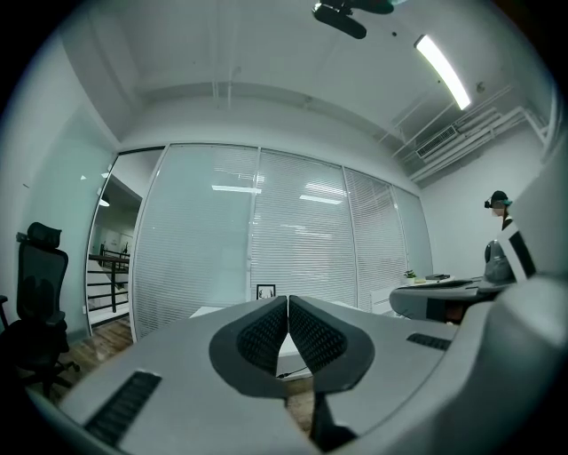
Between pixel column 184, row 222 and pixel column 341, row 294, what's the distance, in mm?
1639 mm
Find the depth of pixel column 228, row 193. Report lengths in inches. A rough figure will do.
47 in
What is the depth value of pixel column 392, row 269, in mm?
1468 mm
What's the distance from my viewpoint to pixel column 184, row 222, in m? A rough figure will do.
1.03 m
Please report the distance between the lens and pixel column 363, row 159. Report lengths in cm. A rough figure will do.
187 cm
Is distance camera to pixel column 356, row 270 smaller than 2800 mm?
Yes
